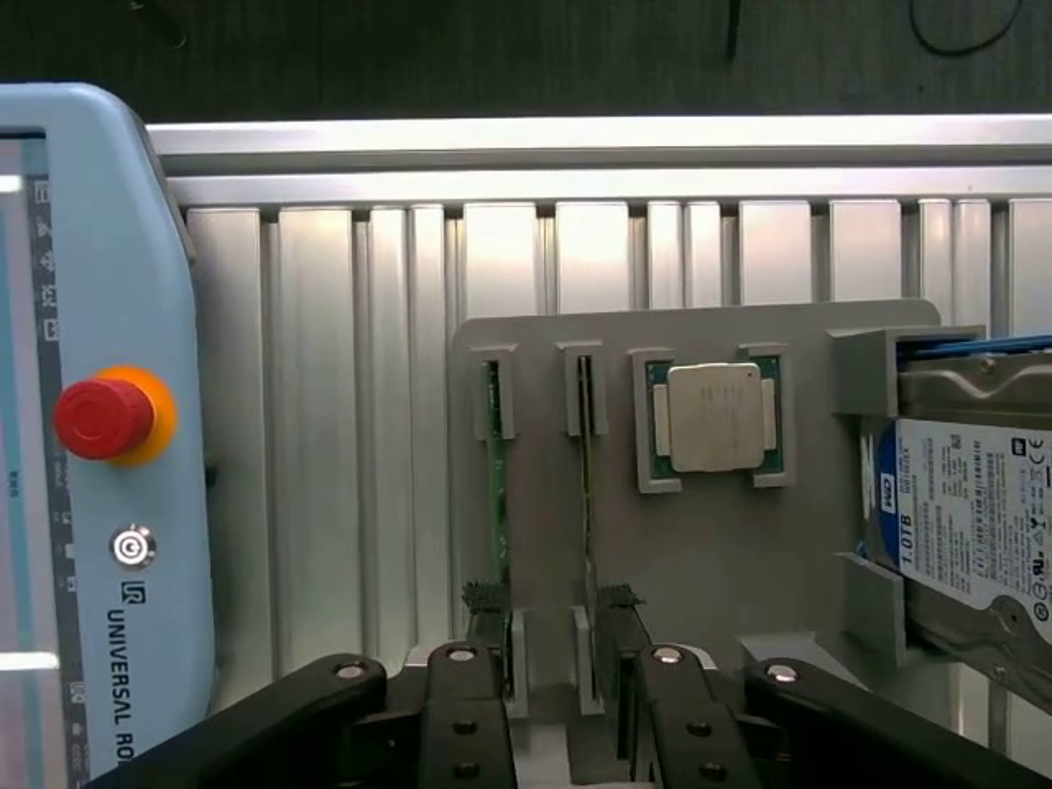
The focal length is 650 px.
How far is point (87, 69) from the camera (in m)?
1.106
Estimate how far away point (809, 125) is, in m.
0.279
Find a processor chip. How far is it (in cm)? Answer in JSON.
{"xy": [714, 398], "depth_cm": 25.9}
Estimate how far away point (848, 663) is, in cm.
27.6
